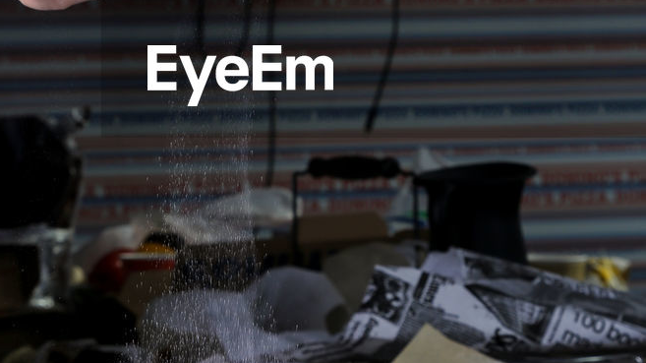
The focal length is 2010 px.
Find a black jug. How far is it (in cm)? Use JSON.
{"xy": [478, 208], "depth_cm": 146.2}
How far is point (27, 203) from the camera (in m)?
1.389
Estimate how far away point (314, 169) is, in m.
1.442
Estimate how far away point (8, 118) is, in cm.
140.6
